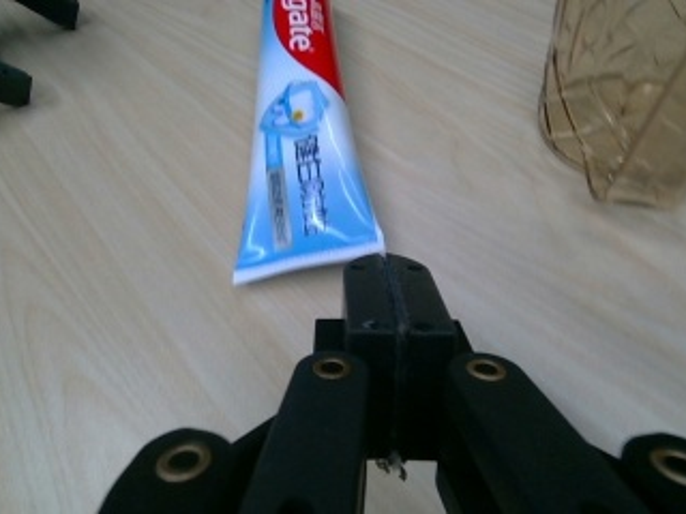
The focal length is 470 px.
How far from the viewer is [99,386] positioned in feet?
0.548

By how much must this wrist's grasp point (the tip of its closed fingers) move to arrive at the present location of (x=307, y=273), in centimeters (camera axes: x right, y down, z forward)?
(-2.1, 0.0, 6.9)

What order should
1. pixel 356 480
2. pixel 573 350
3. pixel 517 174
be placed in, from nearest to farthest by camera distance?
pixel 356 480
pixel 573 350
pixel 517 174

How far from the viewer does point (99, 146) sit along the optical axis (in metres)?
0.244

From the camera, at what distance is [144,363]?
0.170 m

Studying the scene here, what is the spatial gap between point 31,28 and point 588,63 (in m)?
0.371

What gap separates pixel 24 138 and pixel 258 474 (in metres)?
0.285

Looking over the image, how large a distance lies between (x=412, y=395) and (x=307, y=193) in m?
0.120

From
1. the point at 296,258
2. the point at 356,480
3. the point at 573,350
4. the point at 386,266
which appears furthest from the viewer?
the point at 296,258

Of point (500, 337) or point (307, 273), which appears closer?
point (500, 337)

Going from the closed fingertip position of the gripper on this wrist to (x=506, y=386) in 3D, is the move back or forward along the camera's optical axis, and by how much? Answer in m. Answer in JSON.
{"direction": "back", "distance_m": 0.045}

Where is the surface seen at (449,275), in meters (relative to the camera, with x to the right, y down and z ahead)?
(0.039, 0.007, 0.173)

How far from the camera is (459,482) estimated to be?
67 millimetres

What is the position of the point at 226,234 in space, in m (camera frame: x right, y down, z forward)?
(-0.050, -0.010, 0.198)

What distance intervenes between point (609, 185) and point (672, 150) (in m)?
0.025

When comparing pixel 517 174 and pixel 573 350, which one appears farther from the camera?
pixel 517 174

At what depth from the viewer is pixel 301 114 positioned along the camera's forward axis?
202 mm

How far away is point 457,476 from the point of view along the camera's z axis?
0.068 metres

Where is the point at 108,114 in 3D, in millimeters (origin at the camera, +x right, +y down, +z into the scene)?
(-132, -80, 259)

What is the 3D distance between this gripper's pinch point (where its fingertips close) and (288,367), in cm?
6.4

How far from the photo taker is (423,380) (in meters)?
0.077

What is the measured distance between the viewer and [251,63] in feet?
0.875

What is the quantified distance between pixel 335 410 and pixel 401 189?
0.485ft

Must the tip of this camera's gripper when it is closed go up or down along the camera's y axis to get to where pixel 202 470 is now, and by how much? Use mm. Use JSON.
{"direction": "down", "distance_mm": 18}

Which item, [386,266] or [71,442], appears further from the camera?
[71,442]

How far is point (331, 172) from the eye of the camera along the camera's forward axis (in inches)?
7.37

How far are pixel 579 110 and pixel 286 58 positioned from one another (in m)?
0.127
